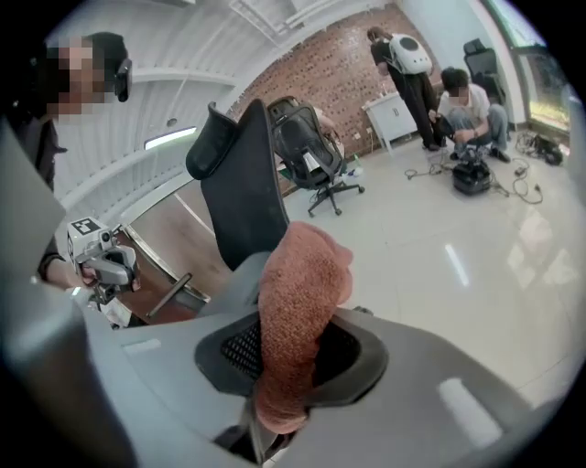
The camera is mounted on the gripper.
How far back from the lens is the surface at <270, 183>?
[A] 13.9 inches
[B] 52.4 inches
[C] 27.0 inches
[A] 13.9 inches
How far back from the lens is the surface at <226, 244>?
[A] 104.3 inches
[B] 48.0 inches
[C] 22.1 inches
[C] 22.1 inches
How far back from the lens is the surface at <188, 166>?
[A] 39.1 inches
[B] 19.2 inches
[B] 19.2 inches
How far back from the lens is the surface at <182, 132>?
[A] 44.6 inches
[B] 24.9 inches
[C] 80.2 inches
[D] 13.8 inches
[C] 80.2 inches
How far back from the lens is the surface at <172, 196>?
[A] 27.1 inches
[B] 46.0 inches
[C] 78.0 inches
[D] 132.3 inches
[A] 27.1 inches
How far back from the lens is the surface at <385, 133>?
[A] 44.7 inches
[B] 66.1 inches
[B] 66.1 inches
